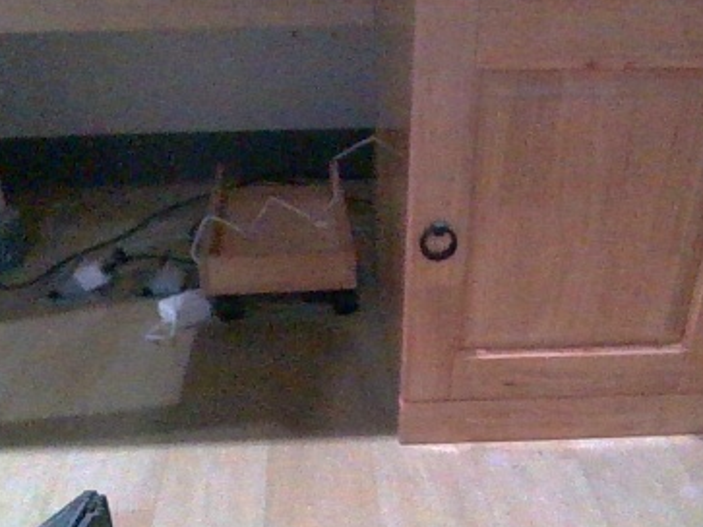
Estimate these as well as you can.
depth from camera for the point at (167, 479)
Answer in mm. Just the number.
914

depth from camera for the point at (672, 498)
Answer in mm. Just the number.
866

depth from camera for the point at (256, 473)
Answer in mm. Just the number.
920

